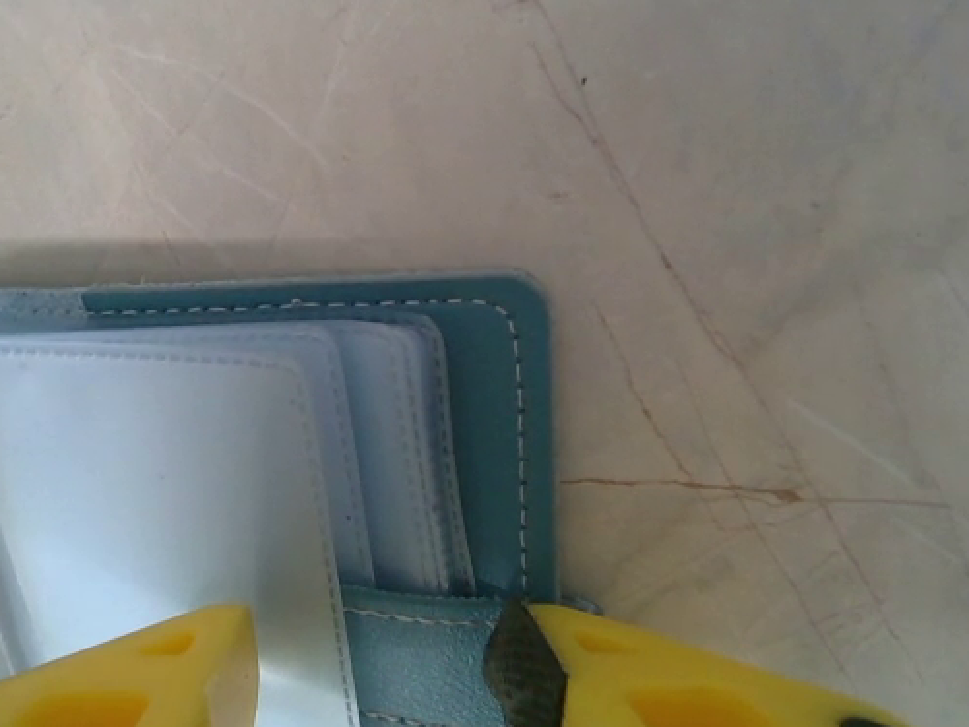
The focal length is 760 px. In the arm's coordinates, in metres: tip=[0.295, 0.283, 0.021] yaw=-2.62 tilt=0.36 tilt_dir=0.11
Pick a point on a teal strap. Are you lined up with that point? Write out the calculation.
Teal strap: pixel (421, 663)
Where the gripper would land: (392, 627)
Gap right in the image ≈ 0.003 m
Gap up in the image ≈ -0.005 m
Image right, in the arm's axes = (cos(yaw), sin(yaw)) = (cos(-2.62), sin(-2.62)) = (-0.867, -0.498)
Image up, in the arm's axes = (-sin(yaw), cos(yaw)) = (0.498, -0.867)
Move = gap right × image right + gap up × image up = 0.003 × (-0.867, -0.498) + (-0.005) × (0.498, -0.867) = (-0.005, 0.003) m
Target = tip + move = (0.295, 0.283) + (-0.005, 0.003) = (0.290, 0.286) m
Length of the move = √((-0.005)² + 0.003²) = 0.006 m
Lined up (within 0.02 m)? 0.006 < 0.02, so yes
